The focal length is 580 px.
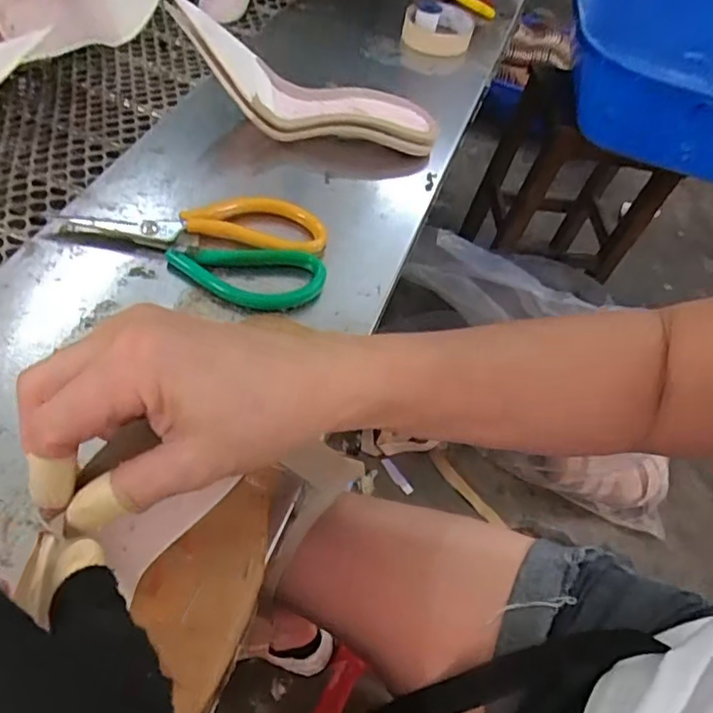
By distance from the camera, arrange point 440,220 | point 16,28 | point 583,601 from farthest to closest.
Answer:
point 440,220
point 16,28
point 583,601

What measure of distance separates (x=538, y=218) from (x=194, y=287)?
1.514m

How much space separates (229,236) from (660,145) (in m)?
0.953

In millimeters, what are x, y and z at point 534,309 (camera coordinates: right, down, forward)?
(290, -72, 988)

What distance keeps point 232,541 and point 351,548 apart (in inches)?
6.57

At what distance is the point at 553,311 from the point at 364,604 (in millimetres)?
690

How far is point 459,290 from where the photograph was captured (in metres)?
1.031

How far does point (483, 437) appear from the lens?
0.949 feet

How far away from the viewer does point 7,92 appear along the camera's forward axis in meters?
0.509

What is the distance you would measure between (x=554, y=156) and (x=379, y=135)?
83.5cm

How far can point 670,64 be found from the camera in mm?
1278

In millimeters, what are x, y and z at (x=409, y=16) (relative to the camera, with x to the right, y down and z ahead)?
(52, -341, 635)

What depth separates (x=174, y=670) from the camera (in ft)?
0.806

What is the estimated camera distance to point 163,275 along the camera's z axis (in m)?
0.388

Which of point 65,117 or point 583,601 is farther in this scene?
point 65,117

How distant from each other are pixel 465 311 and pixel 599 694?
778 mm

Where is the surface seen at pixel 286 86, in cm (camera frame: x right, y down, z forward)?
(-6.0, -22.5, 51.7)

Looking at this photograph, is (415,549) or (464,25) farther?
(464,25)

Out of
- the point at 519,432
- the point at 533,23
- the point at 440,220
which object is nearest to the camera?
the point at 519,432

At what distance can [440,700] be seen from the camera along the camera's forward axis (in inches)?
15.59

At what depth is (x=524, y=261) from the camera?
1.401 metres

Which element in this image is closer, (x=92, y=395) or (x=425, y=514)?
(x=92, y=395)

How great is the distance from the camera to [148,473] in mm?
209
